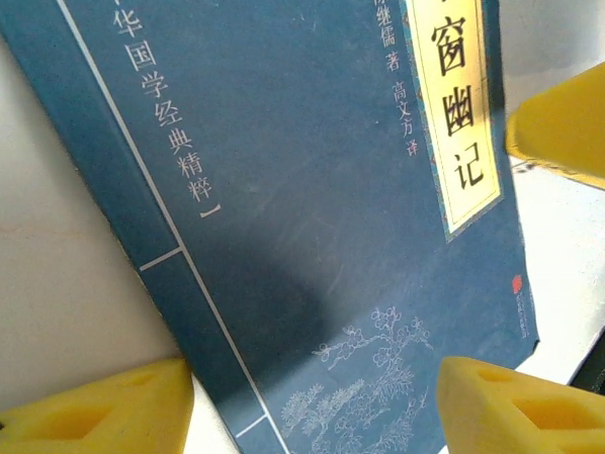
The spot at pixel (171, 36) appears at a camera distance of 7.4 centimeters.
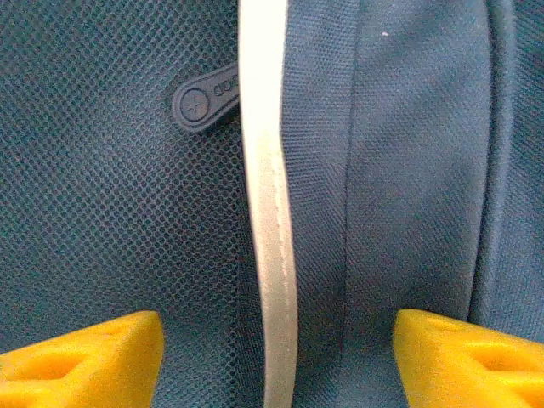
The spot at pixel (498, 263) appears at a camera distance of 9.8 centimeters.
